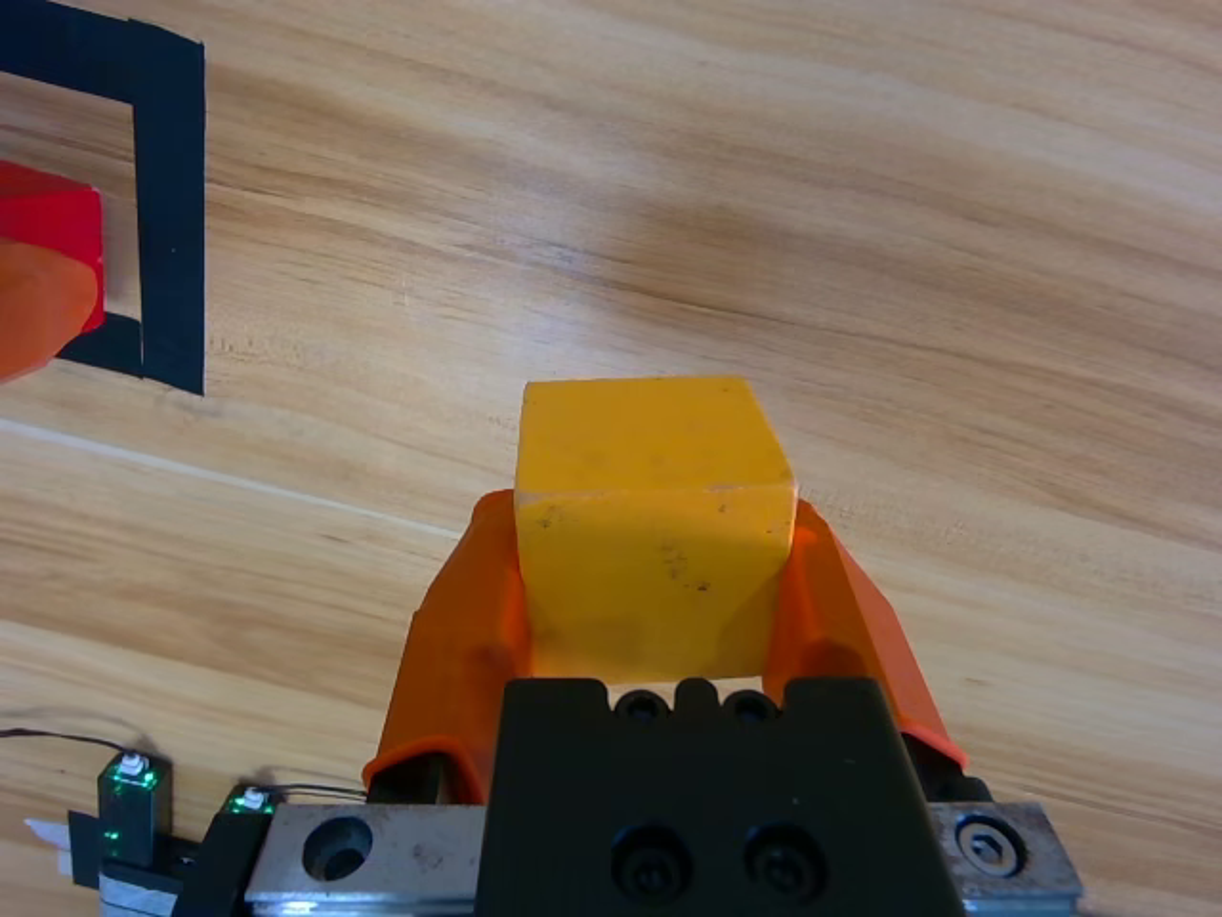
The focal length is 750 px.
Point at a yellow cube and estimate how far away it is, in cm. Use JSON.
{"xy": [655, 495], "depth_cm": 11.7}
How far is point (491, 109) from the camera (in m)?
0.196
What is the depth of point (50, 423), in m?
0.250
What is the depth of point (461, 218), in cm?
21.0
